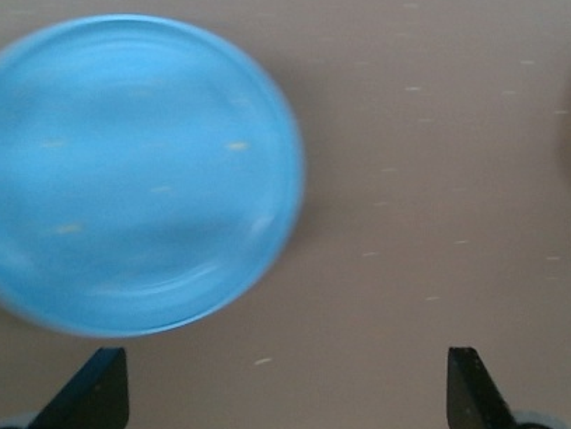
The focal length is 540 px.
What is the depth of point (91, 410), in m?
0.127
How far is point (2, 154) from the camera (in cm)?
30.7
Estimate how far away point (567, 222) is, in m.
0.492
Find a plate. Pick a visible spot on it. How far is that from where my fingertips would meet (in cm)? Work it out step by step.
Where the fingertips would meet: at (289, 358), depth ≈ 16.4 cm
Plate: at (118, 160), depth ≈ 33.3 cm
Ahead = object depth − fingertip depth = 33.3 − 16.4 = 16.9 cm
Right of the fingertips ≈ -11.6 cm
Down from the fingertips ≈ -5.8 cm
Total distance = √(ahead² + right² + down²) = √(16.9² + (-11.6)² + (-5.8)²) = 21.3 cm
